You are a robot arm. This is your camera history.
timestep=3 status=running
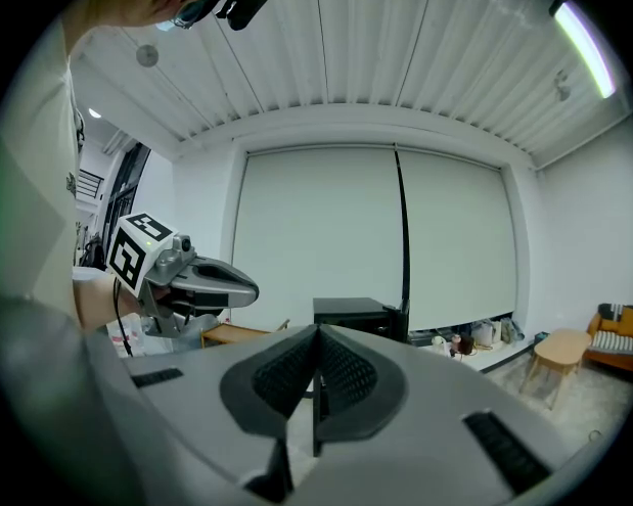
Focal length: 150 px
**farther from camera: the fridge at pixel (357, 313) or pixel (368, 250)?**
pixel (368, 250)

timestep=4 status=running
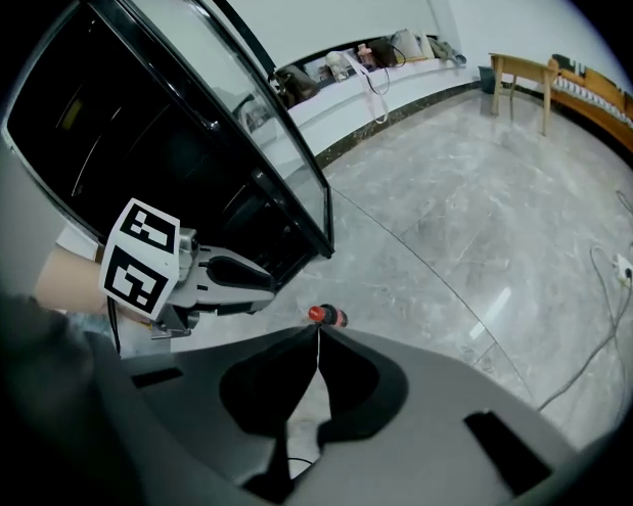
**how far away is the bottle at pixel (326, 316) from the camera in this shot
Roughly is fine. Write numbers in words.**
thirty-two centimetres

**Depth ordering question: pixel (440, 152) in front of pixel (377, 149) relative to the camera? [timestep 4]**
yes

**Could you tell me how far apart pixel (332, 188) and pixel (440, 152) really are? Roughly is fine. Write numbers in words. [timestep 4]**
fifty-eight centimetres

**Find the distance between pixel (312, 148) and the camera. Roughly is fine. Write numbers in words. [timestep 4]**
eighty centimetres

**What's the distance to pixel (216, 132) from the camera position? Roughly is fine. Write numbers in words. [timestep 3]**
one hundred forty-five centimetres

